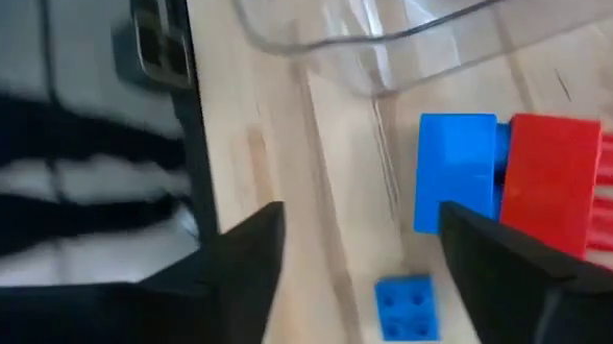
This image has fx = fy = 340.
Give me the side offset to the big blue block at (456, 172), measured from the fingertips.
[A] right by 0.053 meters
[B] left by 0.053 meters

[A]

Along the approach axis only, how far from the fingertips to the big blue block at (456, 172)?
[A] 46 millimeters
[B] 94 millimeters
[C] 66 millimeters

[C]

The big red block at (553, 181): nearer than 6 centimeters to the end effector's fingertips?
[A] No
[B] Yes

[A]

